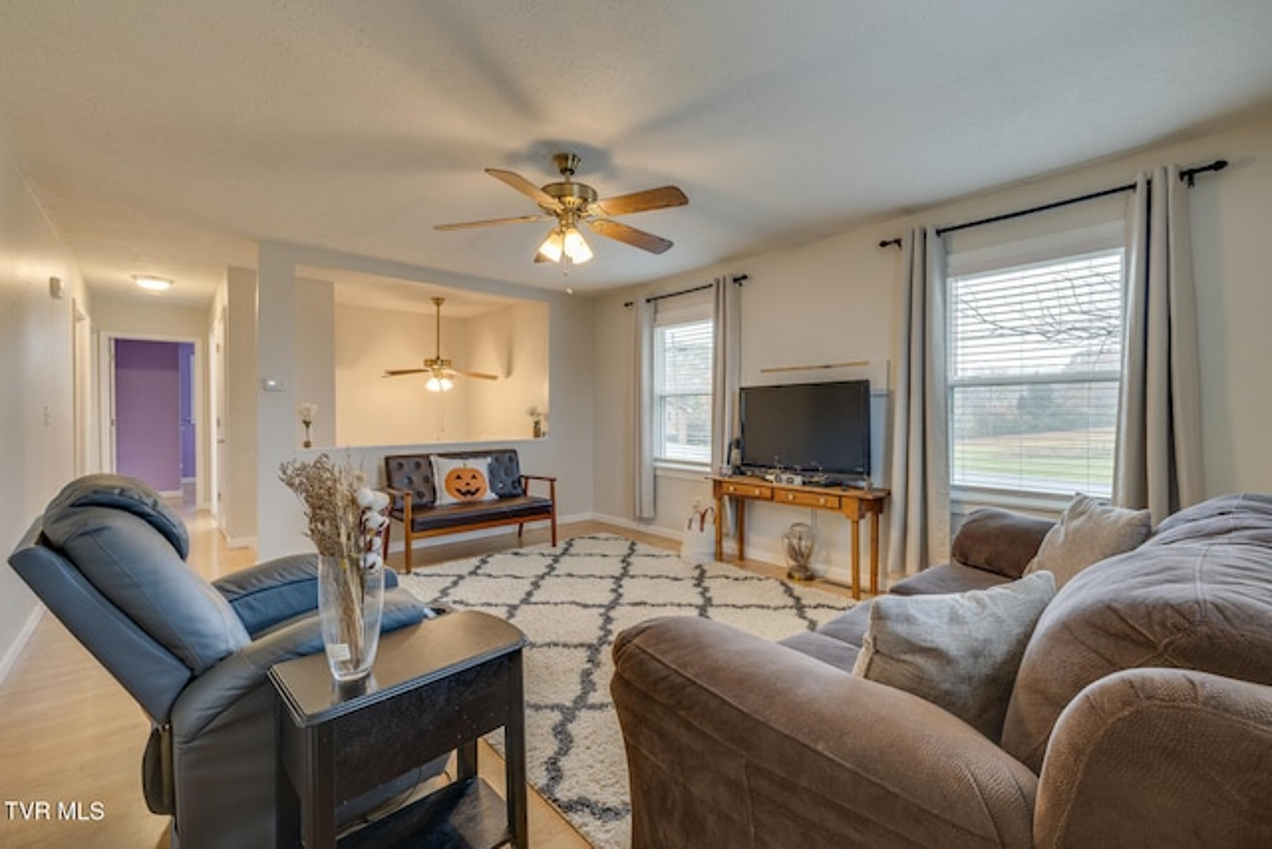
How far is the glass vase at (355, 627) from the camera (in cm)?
122.3
